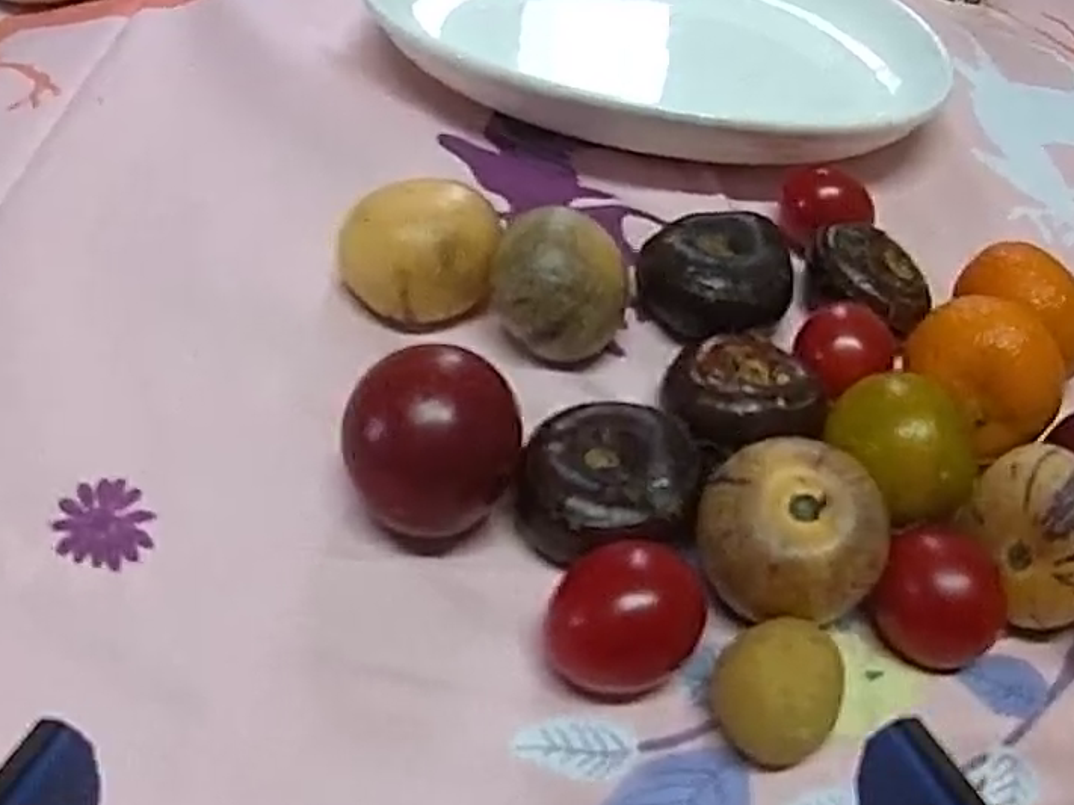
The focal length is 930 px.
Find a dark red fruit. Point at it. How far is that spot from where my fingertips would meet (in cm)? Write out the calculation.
Where the fingertips would meet: pixel (474, 700), depth ~ 13.1 cm
Dark red fruit: pixel (429, 422), depth ~ 19.0 cm
Ahead = object depth - fingertip depth = 19.0 - 13.1 = 5.9 cm
Right of the fingertips ~ -0.9 cm
Down from the fingertips ~ -4.2 cm
Distance = sqrt(ahead**2 + right**2 + down**2) = sqrt(5.9**2 + (-0.9)**2 + (-4.2)**2) = 7.3 cm
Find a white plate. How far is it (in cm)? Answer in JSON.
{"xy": [647, 33], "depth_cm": 38.4}
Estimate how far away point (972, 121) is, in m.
0.368
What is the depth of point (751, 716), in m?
0.166
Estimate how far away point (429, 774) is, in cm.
17.2
